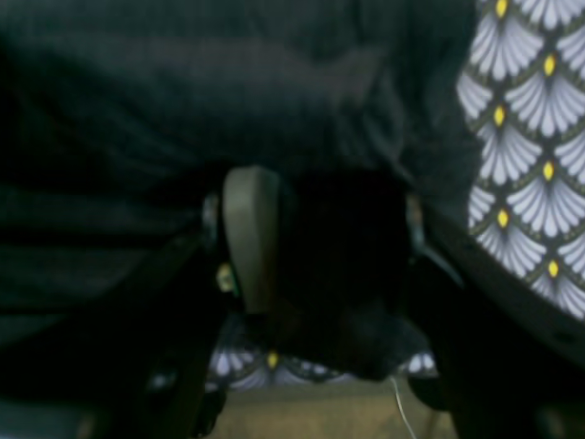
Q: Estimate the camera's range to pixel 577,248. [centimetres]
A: 12.6
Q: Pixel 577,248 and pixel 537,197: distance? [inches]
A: 1.1
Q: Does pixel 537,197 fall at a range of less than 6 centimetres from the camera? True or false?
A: false
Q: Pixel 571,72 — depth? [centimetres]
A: 11.9
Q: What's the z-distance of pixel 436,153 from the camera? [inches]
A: 4.2
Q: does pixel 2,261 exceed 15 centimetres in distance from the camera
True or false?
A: false
